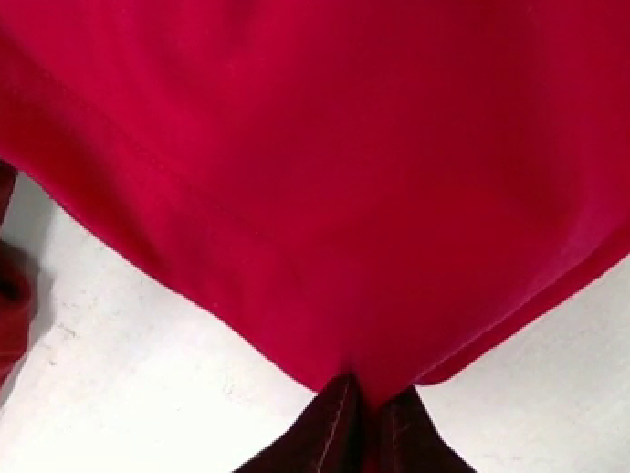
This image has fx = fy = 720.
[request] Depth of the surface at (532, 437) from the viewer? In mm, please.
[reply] 171 millimeters
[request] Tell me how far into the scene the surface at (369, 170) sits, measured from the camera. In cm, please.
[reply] 14.2 centimeters
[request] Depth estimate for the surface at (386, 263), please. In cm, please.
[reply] 15.1 centimeters
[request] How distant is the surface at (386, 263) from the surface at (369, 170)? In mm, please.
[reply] 21 millimeters
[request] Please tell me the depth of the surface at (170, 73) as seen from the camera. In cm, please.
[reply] 14.1 centimeters
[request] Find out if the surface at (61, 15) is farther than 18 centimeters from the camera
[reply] No
